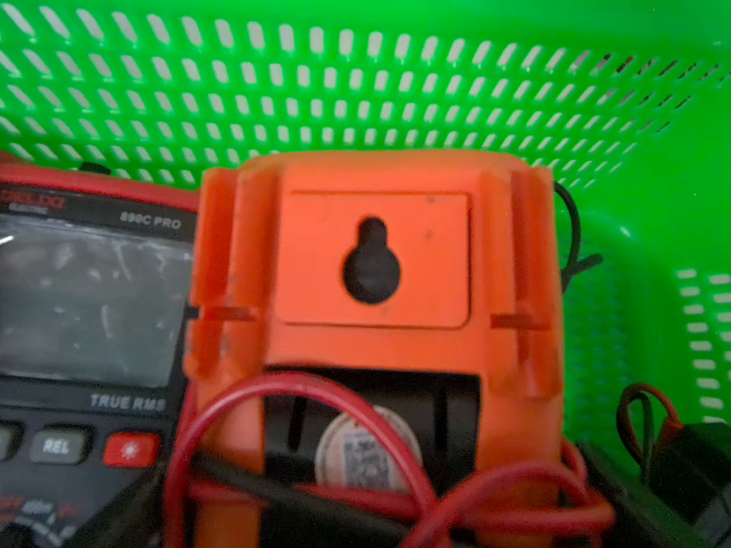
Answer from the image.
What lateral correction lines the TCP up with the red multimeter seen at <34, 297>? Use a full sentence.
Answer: The off-center distance of the red multimeter seen at <34, 297> from the gripper centerline is 8.9 centimetres left.
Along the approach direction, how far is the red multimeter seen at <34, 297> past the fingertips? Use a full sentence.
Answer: The approach depth from the fingertips to the red multimeter seen at <34, 297> is about 2.0 centimetres.
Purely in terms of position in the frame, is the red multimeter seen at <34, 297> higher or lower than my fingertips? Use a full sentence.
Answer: The red multimeter seen at <34, 297> is higher in the frame.
